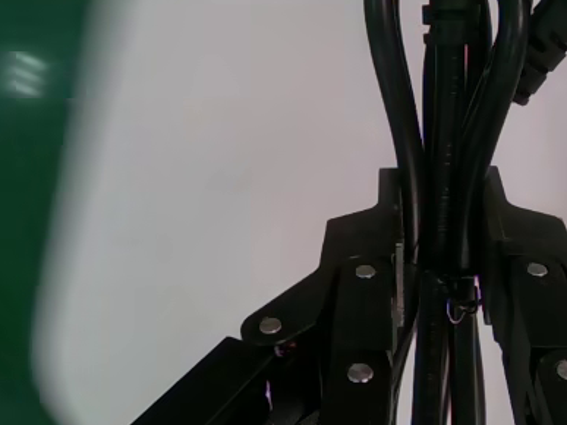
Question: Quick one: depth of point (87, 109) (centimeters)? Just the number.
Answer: 38.0

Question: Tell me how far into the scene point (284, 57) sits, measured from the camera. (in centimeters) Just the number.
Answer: 29.6

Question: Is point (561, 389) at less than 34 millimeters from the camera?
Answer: no

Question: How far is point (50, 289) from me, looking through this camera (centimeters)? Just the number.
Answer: 43.4

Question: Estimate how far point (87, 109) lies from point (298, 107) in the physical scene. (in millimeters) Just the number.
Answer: 141

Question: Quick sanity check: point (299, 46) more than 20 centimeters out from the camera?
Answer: yes

